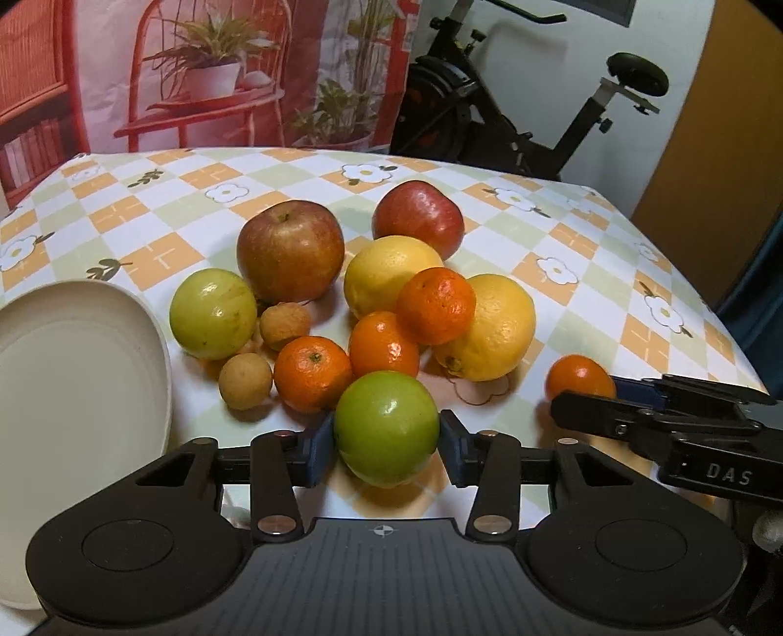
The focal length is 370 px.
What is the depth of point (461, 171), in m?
0.442
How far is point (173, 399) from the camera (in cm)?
16.7
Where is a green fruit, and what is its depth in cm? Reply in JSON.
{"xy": [386, 428], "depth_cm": 12.9}
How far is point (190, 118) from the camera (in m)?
0.654
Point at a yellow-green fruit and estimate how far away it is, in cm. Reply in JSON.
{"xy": [213, 313], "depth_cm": 16.5}
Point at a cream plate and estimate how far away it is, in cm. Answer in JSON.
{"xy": [73, 372], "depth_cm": 15.5}
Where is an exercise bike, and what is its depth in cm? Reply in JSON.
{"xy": [481, 107], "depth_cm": 106.8}
